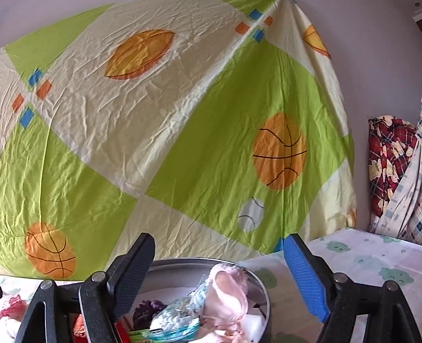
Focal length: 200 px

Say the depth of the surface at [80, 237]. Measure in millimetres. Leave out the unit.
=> 324
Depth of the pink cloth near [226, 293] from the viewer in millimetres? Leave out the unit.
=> 200
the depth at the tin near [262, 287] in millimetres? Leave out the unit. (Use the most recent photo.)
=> 195
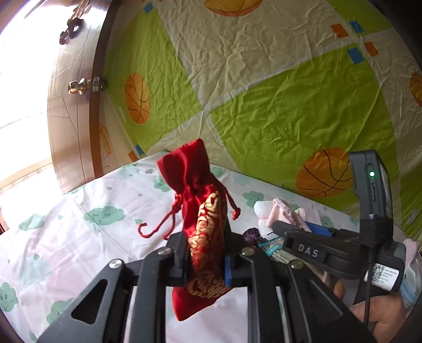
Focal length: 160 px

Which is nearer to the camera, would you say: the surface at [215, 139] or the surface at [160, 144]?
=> surface at [215, 139]
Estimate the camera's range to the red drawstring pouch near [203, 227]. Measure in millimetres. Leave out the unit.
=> 84
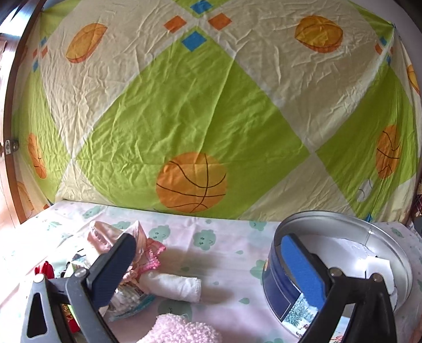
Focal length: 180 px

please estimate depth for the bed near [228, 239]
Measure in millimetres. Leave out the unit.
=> 324
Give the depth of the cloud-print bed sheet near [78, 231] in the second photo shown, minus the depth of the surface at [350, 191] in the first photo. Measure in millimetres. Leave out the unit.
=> -231
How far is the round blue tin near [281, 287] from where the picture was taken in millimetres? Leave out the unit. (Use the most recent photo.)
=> 151
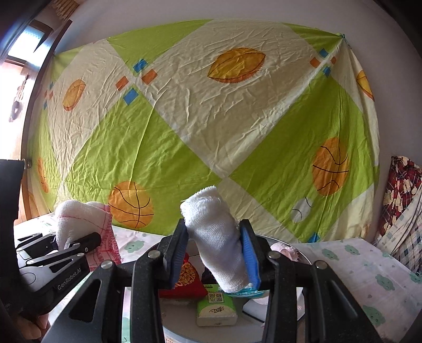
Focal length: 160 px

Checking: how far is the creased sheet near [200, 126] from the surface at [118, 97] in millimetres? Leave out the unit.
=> 258
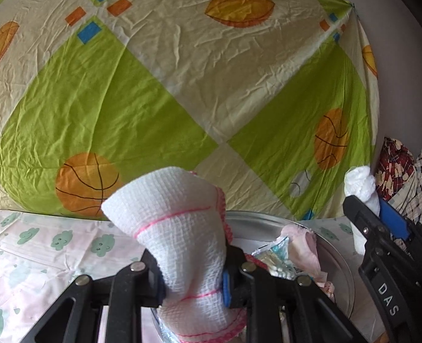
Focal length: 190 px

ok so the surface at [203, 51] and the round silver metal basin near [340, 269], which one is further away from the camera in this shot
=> surface at [203, 51]
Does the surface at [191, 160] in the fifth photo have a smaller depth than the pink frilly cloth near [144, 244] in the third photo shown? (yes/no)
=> No.
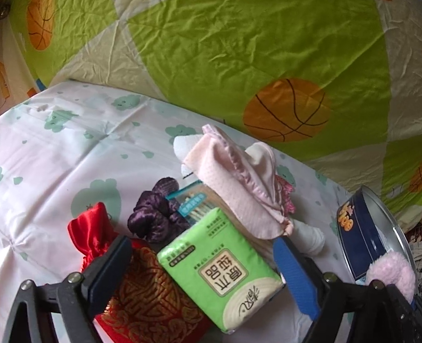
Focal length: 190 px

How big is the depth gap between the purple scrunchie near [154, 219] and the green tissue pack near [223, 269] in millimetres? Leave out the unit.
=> 31
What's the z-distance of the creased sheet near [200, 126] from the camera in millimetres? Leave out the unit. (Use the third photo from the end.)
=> 350
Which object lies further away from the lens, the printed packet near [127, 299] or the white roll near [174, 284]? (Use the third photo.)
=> white roll
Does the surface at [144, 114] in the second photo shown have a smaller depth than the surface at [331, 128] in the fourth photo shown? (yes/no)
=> No.
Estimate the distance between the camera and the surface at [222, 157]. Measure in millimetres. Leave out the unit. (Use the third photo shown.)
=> 327
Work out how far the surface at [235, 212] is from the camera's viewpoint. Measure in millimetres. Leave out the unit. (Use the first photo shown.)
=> 399
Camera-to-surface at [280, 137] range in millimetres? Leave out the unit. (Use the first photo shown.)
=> 406
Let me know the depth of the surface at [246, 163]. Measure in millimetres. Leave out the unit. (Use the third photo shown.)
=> 333
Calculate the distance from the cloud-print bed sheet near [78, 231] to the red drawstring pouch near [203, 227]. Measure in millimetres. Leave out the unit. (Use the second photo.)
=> 201
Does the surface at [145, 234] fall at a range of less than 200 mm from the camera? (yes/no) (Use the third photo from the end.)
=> No.
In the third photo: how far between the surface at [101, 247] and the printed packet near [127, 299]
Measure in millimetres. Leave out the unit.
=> 81
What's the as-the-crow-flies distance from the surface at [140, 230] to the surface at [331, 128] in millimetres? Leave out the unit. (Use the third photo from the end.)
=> 621
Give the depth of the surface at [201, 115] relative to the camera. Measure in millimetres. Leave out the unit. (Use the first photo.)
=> 371
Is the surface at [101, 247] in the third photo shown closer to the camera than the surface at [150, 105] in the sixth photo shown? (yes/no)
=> Yes.
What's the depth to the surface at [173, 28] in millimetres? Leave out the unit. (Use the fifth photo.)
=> 241
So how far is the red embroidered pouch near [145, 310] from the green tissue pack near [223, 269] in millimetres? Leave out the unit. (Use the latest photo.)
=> 51
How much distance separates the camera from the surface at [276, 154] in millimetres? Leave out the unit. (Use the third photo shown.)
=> 326
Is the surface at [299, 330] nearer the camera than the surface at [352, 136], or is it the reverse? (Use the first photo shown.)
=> surface at [299, 330]
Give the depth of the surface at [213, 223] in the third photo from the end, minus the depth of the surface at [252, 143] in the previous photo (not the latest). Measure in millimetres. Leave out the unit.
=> -251
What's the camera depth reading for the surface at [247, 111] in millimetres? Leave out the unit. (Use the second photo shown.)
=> 308
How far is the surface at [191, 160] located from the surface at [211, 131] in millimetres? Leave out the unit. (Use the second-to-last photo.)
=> 63
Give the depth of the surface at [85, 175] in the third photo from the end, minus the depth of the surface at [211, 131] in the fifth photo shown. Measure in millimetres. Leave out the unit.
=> 67
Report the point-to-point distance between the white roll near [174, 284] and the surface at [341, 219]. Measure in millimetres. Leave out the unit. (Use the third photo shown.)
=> 344
